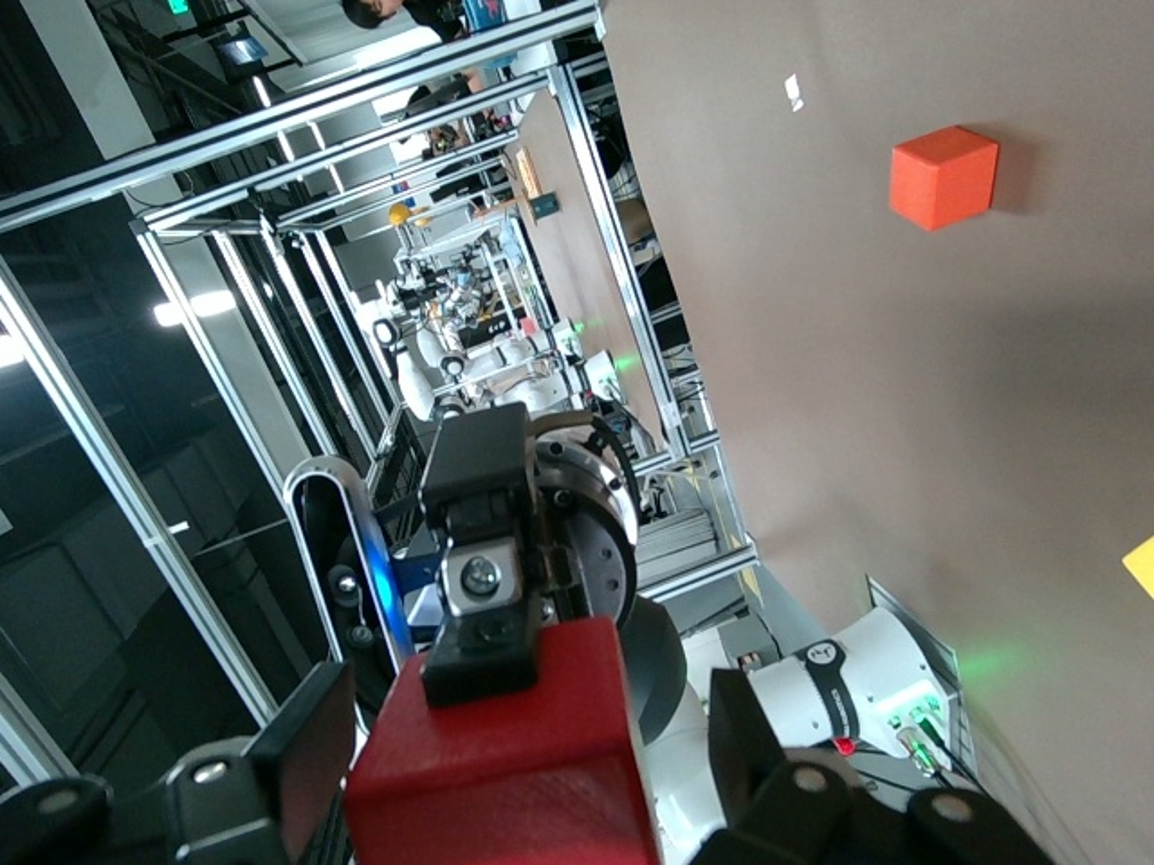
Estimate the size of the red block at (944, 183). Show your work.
Physical span ≈ 7.0 cm
Edges: (944, 128), (944, 224)
Apparent span = 224 − 128 = 96 px
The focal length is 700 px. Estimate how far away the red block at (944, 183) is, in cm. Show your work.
Distance from the camera = focal length × physical span ÷ apparent span = 700 × 7.0 ÷ 96 = 51.0 cm
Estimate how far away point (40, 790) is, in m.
0.10
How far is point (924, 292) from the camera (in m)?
0.62
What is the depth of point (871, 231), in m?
0.67
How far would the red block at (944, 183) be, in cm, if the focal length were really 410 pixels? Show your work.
Distance from the camera = focal length × physical span ÷ apparent span = 410 × 7.0 ÷ 96 = 29.9 cm
